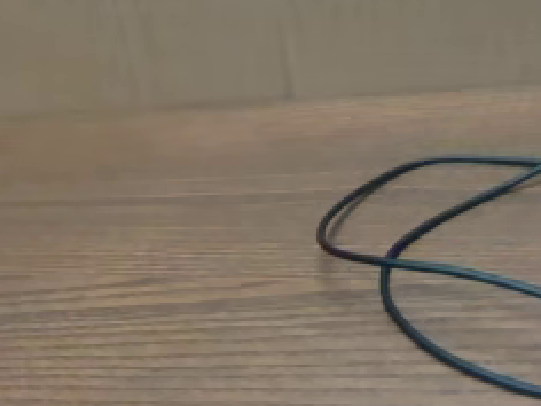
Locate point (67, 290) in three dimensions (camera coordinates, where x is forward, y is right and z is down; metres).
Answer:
(0.455, -0.124, 0.053)

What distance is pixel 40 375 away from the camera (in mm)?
393

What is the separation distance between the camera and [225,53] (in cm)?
64.6

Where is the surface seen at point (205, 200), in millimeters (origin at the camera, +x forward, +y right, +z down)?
(523, -46, -2)

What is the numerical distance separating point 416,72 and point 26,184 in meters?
0.331

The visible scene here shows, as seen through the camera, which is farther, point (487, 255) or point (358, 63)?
point (358, 63)

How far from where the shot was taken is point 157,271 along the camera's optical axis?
457mm

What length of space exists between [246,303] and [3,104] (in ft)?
1.408

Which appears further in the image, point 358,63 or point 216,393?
point 358,63

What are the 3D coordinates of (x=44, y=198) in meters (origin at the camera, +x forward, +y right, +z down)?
(0.563, -0.173, -0.004)

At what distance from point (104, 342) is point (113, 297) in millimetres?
40

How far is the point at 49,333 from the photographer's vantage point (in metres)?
0.420

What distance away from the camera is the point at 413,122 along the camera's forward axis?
0.574 m

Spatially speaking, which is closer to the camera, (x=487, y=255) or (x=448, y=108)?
(x=487, y=255)

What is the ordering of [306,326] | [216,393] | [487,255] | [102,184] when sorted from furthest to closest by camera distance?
[102,184], [487,255], [306,326], [216,393]

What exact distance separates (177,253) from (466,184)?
0.190 meters

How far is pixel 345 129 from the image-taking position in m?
0.582

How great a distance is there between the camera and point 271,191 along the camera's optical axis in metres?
0.519

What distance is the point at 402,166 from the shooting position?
20.23 inches

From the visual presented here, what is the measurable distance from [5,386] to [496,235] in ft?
0.923

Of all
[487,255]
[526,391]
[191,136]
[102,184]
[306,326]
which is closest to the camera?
[526,391]

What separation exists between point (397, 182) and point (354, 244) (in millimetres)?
73

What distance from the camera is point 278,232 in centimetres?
47.4
